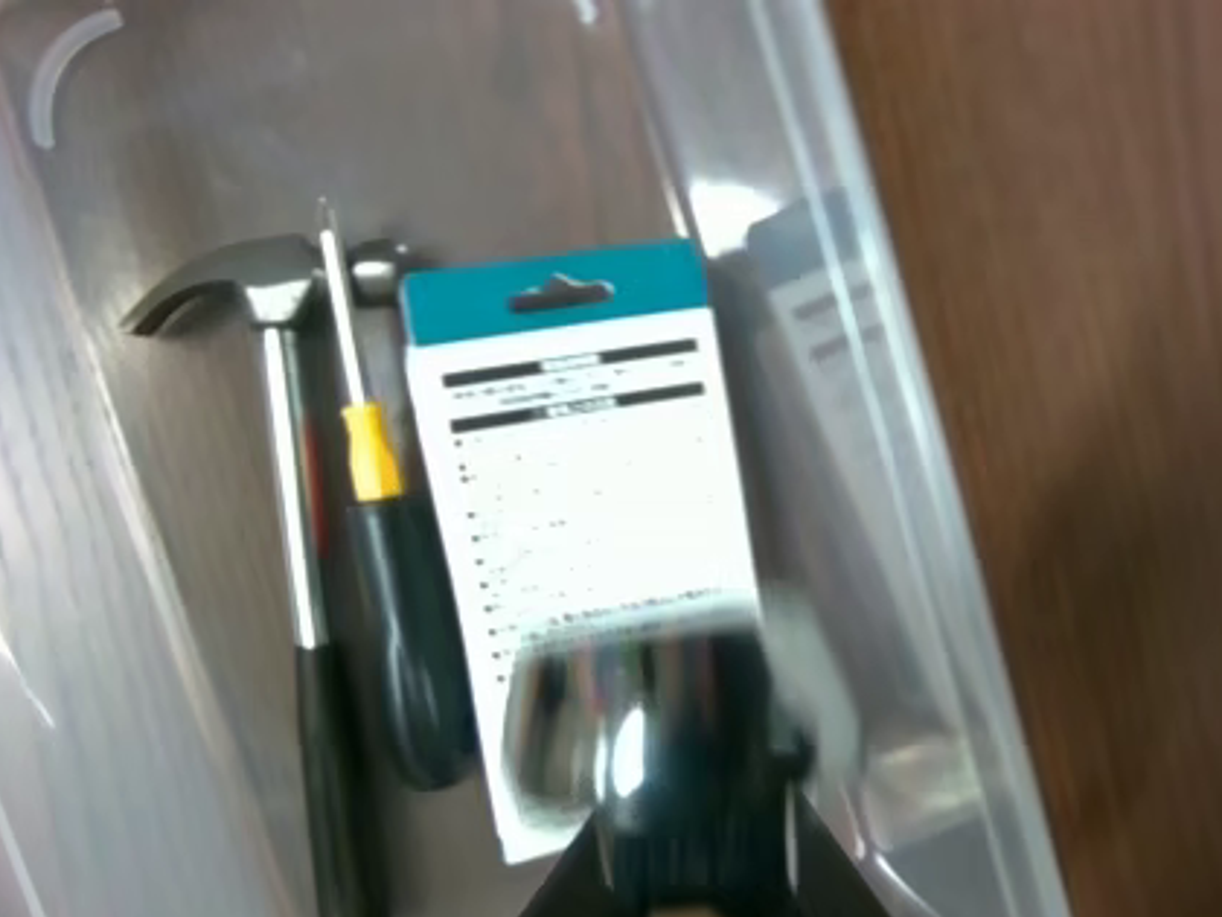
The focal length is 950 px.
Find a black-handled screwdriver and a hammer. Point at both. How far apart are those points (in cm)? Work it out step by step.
Black-handled screwdriver: pixel (420, 668), depth: about 23.7 cm
Hammer: pixel (263, 272), depth: about 23.1 cm
Difference in the image plane: about 10.5 cm
Depth difference = 23.7 - 23.1 = 0.6 cm
Straight-line distance = sqrt(difference in the image plane^2 + depth difference^2) = sqrt(10.5^2 + 0.6^2) = 10.5 cm
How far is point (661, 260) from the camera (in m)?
0.24
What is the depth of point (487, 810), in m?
0.26
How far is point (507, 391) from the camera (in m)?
0.23
